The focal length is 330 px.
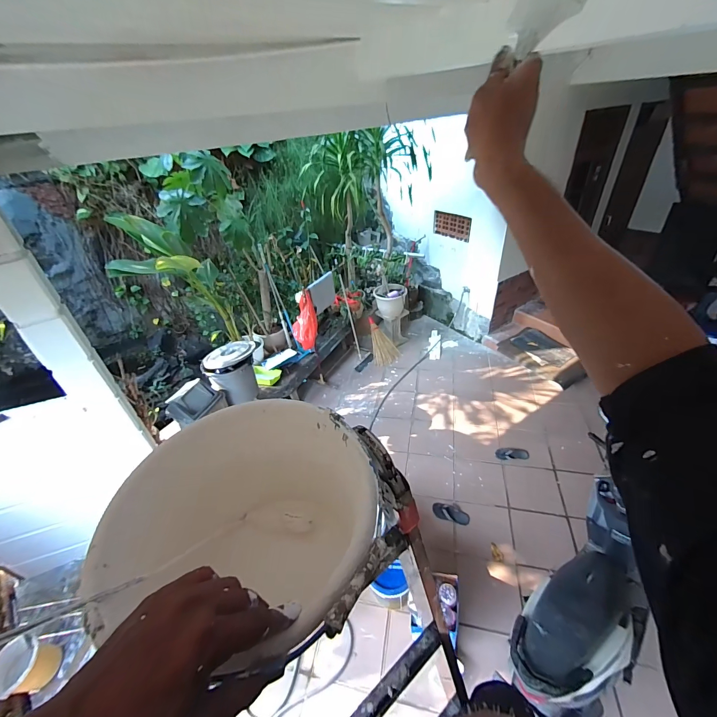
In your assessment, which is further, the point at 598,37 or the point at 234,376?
the point at 234,376

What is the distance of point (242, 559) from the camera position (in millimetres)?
521

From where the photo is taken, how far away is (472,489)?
2.456 m

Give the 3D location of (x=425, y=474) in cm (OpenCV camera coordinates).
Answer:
(52.1, 89.9, 260.1)

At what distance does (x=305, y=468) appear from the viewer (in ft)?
1.708

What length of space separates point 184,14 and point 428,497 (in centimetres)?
321.2

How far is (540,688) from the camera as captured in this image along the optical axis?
1162 millimetres

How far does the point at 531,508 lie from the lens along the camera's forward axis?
7.486 ft

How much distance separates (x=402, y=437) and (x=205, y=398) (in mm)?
1605

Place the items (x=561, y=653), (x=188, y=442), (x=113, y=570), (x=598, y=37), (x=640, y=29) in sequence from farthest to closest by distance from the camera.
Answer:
(x=561, y=653) → (x=598, y=37) → (x=640, y=29) → (x=188, y=442) → (x=113, y=570)

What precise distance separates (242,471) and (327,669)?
2.036 meters

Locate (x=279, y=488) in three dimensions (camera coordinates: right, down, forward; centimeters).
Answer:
(-13.0, 21.3, 54.8)

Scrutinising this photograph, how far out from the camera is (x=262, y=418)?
0.491 meters

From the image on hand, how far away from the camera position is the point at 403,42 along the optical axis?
77.83 inches

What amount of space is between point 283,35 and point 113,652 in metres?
2.697

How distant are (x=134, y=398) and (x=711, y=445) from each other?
105.61 inches

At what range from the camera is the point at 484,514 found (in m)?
2.317

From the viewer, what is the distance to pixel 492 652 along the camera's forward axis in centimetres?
163.0

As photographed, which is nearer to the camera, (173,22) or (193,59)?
(173,22)

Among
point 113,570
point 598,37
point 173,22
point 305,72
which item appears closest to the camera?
point 113,570

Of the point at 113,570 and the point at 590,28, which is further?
the point at 590,28

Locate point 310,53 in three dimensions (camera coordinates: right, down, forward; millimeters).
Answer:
(-297, -1878, 2058)

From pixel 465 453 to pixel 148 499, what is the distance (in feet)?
8.506
